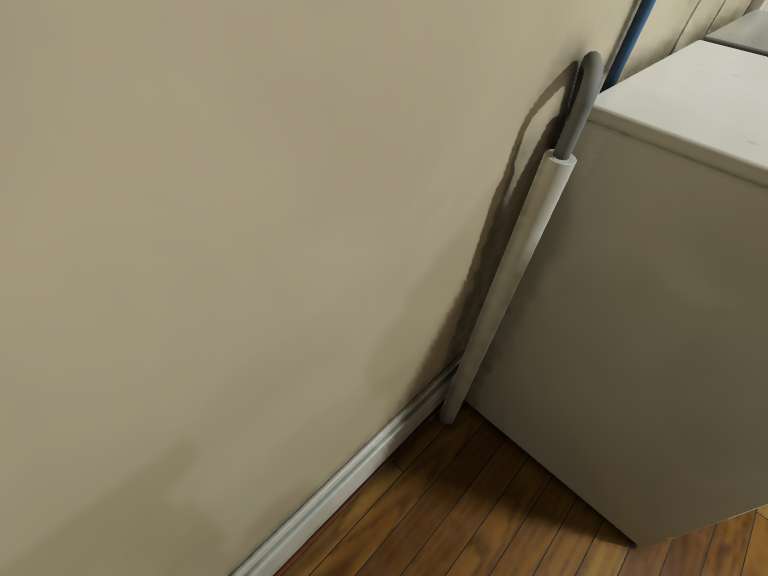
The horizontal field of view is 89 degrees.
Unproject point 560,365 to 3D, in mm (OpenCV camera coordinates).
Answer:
(366, 161, 813)

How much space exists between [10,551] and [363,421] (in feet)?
1.700

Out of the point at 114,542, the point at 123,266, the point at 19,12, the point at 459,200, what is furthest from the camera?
the point at 459,200

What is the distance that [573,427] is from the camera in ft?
2.870

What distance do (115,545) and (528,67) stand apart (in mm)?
661

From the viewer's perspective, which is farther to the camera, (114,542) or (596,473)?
(596,473)

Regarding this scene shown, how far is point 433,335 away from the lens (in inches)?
30.11

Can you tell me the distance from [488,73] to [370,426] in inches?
25.85

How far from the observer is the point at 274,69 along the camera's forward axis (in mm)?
229

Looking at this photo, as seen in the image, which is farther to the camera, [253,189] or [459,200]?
[459,200]

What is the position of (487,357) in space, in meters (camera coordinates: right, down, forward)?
(0.256, 0.172, 0.968)

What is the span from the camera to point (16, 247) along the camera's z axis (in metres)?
0.185

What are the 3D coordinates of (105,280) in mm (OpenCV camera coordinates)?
(-161, -4, 226)

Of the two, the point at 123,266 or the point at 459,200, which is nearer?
the point at 123,266

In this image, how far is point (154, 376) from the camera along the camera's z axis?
0.294m

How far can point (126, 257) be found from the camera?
227 mm

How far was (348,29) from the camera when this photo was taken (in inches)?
9.83

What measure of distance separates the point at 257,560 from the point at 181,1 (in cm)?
82.3

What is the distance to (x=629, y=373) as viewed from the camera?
706 millimetres

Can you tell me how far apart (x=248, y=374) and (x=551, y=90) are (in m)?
0.521

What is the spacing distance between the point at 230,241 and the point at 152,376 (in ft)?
0.393

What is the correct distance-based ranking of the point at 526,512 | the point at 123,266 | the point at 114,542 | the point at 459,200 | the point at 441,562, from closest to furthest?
the point at 123,266
the point at 114,542
the point at 459,200
the point at 441,562
the point at 526,512

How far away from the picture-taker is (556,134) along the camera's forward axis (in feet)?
2.089
